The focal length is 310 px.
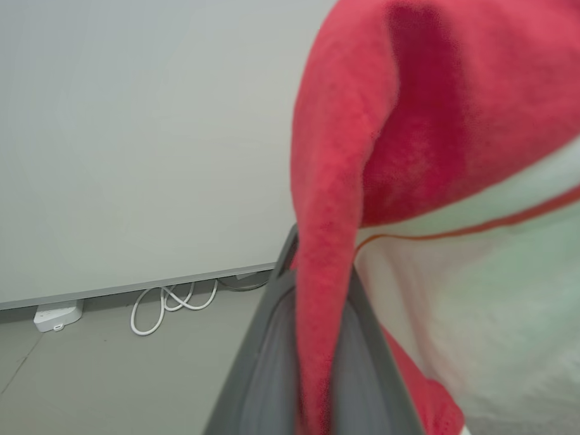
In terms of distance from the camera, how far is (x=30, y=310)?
0.825m

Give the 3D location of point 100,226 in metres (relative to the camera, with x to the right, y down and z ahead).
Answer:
(-0.385, 0.018, 0.660)

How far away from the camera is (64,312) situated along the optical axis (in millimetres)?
764

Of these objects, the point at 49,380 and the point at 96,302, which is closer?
the point at 49,380

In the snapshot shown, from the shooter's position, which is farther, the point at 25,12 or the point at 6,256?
the point at 6,256

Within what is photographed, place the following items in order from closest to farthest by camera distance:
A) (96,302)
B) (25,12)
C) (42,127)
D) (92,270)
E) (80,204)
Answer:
(25,12), (42,127), (80,204), (92,270), (96,302)

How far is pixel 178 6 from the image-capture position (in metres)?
0.481

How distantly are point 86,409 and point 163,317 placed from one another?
0.721 ft

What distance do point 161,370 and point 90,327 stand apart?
243 mm

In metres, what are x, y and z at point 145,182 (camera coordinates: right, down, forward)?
(-0.278, -0.069, 0.621)

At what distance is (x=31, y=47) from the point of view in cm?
49.2

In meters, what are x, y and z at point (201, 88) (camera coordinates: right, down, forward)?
(-0.152, -0.222, 0.544)

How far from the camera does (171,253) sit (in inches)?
27.99

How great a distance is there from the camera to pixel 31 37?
0.486 m

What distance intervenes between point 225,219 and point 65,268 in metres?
0.365

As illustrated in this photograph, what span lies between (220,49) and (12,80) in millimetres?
337

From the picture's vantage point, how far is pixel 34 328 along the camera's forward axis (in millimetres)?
770

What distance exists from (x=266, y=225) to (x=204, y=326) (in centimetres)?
26.8

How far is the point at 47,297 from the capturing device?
0.738 meters

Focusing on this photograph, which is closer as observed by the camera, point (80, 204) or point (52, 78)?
point (52, 78)

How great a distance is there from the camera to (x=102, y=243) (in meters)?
0.680

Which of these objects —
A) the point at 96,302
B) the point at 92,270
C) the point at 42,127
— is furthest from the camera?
the point at 96,302

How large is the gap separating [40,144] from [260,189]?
39.4 centimetres
